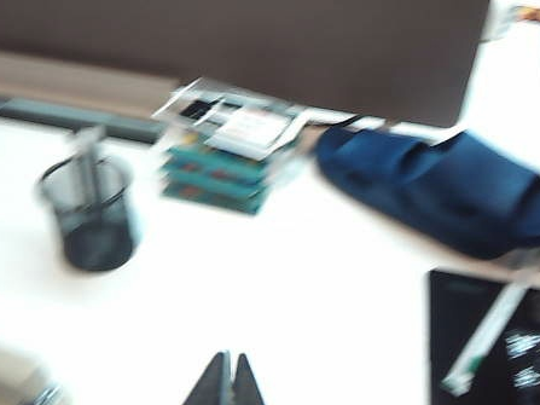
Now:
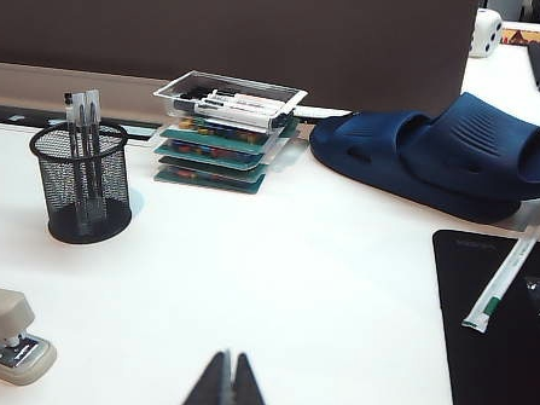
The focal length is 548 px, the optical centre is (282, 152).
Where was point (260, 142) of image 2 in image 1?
[261, 164]
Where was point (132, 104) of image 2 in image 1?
[135, 100]
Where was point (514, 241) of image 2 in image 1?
[504, 286]
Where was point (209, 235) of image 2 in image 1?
[210, 267]
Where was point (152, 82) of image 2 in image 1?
[155, 84]
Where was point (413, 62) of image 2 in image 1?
[423, 75]
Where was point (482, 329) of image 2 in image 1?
[458, 393]
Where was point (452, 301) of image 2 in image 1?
[436, 355]
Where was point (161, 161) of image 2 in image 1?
[165, 177]
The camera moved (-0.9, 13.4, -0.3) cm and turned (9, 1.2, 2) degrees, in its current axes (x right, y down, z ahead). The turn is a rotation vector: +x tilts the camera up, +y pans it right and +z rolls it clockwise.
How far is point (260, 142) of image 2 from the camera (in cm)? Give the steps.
Same point in image 1: (261, 164)
Lens distortion: small
Without the rotation = (261, 164) rotated by (-9, -1.2, -2) degrees = (251, 252)
Shift in y = 252 - 142 = 110 px
Pixels from centre = 252 - 152 = 100 px
Depth = (focal length · move down - pixels from centre · move ahead) / shift = (548 · 13.4 - 100 · (-0.3)) / 110 = (7343.2 - (-30)) / 110 = 7373.2 / 110 = 67.0 cm
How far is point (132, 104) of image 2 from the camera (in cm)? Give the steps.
Same point in image 1: (135, 100)
Lens distortion: small
Without the rotation = (135, 100) rotated by (-9, -1.2, -2) degrees = (123, 192)
Shift in y = 192 - 104 = 88 px
Pixels from centre = 192 - 152 = 40 px
Depth = (focal length · move down - pixels from centre · move ahead) / shift = (548 · 13.4 - 40 · (-0.3)) / 88 = (7343.2 - (-12)) / 88 = 7355.2 / 88 = 83.6 cm
